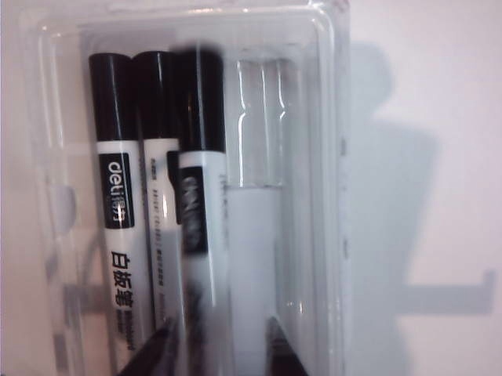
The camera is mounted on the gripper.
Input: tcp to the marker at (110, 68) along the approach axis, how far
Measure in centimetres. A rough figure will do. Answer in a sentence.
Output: The along-axis distance from the fingertips to the marker at (110, 68) works out to 6 centimetres.
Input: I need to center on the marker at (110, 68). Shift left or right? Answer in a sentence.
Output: In this image, the marker at (110, 68) sits on the gripper's left.
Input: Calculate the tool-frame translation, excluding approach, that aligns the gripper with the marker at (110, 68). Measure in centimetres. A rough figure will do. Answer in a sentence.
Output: The sideways and vertical offset from the gripper's axis to the marker at (110, 68) is 4 centimetres to the left and 5 centimetres up.
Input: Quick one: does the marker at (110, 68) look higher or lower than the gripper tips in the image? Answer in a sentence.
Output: In the image, the marker at (110, 68) appears higher than the gripper tips.
